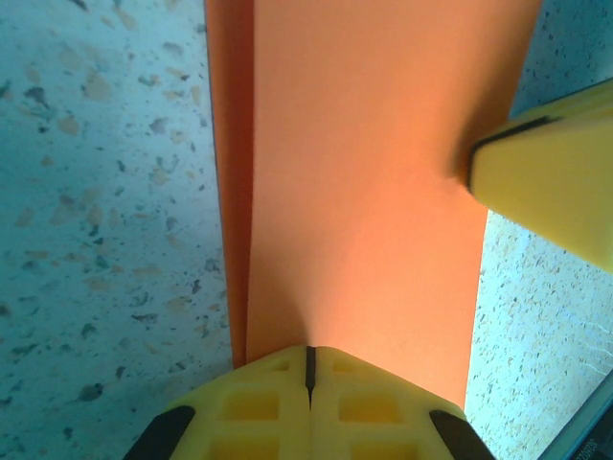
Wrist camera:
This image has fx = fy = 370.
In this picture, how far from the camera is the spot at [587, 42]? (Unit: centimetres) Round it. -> It's roughly 14 centimetres from the lens.
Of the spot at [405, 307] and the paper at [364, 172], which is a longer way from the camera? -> The farther one is the spot at [405, 307].
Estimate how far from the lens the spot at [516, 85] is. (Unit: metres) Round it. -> Around 0.12 metres.
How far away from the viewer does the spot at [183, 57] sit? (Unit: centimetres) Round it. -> About 6 centimetres from the camera.
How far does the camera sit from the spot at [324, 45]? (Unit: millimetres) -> The depth is 75 millimetres.
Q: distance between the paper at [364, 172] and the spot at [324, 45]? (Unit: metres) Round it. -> Best guess: 0.03 metres.
